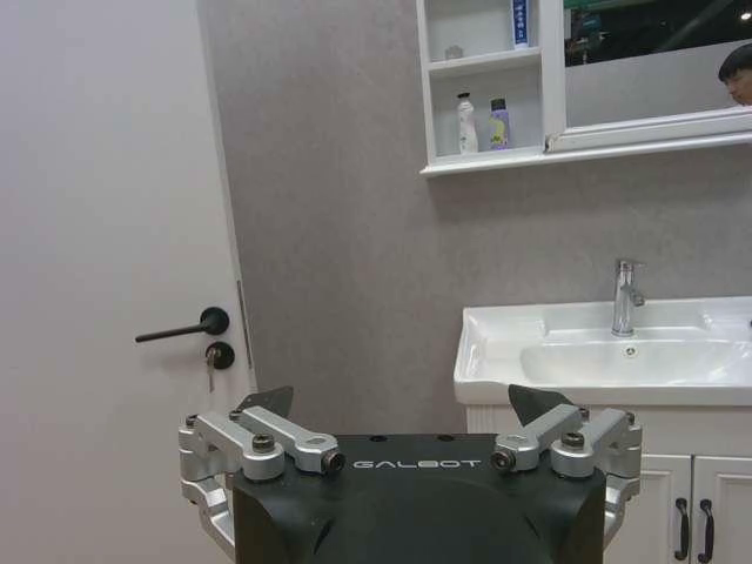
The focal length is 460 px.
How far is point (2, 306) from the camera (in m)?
0.84
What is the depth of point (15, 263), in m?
0.82
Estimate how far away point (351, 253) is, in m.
1.36
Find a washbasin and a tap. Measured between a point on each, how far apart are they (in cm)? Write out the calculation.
Washbasin: pixel (687, 355), depth: about 108.0 cm
Tap: pixel (628, 299), depth: about 113.1 cm
Difference across the image: about 17.5 cm
Depth difference = 113.1 - 108.0 = 5.1 cm
Distance = sqrt(difference across the image^2 + depth difference^2) = sqrt(17.5^2 + 5.1^2) = 18.2 cm
